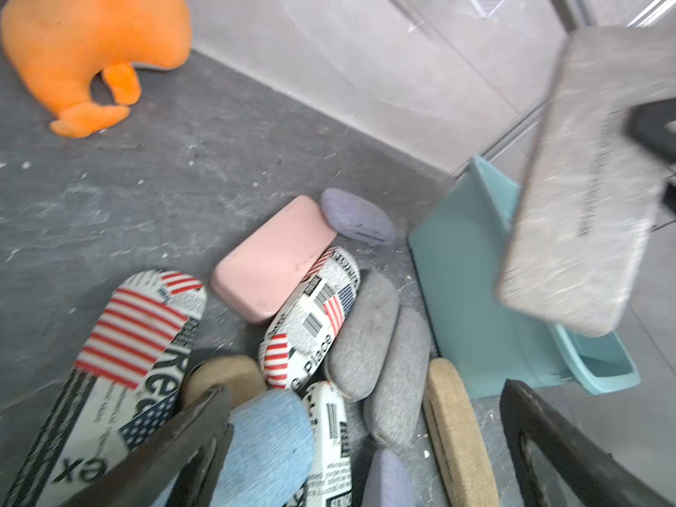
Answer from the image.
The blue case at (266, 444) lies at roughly 17.5 cm from the camera.
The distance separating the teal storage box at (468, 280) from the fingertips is 32.7 cm.
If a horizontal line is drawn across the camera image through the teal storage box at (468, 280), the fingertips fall below it.
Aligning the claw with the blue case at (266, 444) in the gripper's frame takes 6.2 cm to the left and 9.5 cm down.
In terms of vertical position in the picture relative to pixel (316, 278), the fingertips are further down.
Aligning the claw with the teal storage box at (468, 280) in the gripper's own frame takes 13.9 cm to the right and 13.2 cm down.
